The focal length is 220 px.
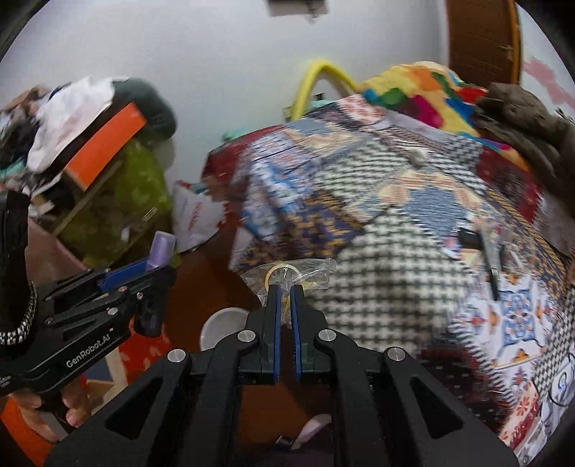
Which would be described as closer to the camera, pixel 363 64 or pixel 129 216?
pixel 129 216

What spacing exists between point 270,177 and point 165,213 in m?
0.473

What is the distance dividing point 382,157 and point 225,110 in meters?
0.891

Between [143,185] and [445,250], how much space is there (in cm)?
76.7

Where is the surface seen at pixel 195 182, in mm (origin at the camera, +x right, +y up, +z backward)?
(-477, 309, -1152)

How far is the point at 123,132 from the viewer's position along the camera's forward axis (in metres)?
0.438

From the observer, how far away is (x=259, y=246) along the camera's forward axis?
1.394ft

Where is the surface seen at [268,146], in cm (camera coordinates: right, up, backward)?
(-2.5, 19.2, -43.7)

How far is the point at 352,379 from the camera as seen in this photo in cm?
5.2

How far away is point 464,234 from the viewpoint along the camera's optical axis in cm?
26.0

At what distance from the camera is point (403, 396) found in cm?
4.3

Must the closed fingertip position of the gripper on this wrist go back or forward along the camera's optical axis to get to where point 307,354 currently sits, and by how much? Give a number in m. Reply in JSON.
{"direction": "back", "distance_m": 0.063}

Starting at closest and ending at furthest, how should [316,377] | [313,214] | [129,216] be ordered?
1. [316,377]
2. [313,214]
3. [129,216]

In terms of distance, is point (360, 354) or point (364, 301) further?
point (364, 301)

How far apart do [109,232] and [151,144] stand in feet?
1.630

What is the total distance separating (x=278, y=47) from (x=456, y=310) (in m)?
1.288

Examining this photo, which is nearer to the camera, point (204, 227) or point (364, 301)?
point (364, 301)

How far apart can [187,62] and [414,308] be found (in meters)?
1.168

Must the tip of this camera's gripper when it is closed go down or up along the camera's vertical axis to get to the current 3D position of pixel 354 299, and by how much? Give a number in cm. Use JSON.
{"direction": "down", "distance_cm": 5.5}

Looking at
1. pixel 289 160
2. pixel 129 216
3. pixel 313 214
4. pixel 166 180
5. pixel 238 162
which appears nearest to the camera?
pixel 313 214

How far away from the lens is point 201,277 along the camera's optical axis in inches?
35.53

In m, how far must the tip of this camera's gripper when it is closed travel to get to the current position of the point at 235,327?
0.607

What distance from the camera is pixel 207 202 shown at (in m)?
0.936

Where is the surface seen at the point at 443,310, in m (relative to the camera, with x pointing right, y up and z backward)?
(0.209, -0.093, -0.218)

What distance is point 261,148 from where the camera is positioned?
0.432 m

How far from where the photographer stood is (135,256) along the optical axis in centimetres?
79.1

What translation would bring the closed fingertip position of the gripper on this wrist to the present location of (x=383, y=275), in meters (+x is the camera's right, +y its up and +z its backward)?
(0.144, -0.017, -0.156)
